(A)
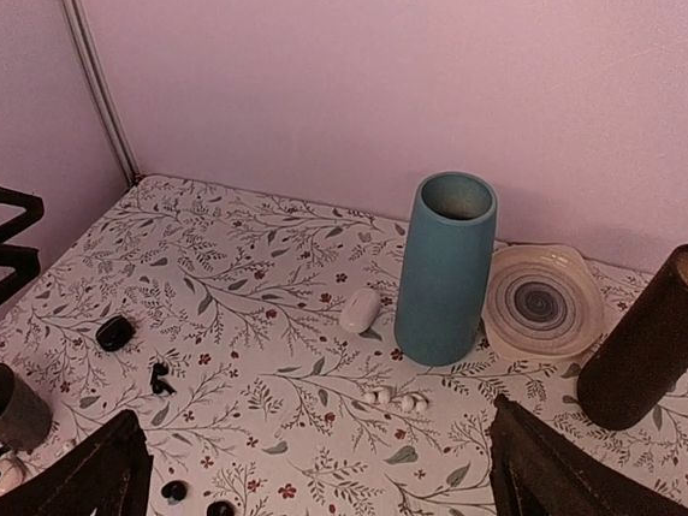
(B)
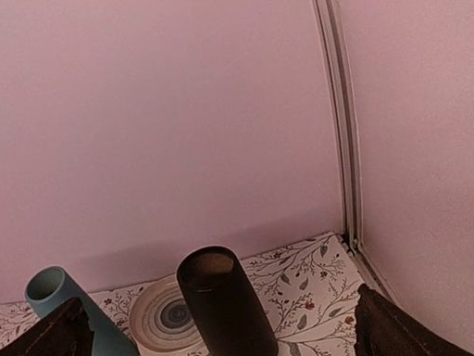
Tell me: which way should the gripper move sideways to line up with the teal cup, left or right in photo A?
right
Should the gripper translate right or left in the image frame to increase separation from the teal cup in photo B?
right
